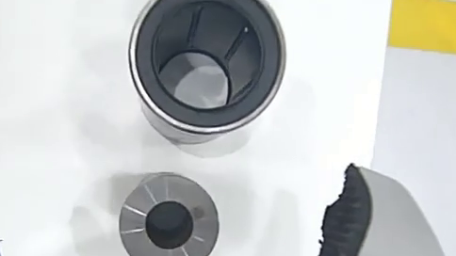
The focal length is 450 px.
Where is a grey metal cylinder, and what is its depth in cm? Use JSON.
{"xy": [206, 43], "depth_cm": 19.1}
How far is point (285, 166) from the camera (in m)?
0.216
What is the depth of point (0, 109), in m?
0.213
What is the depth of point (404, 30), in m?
0.783
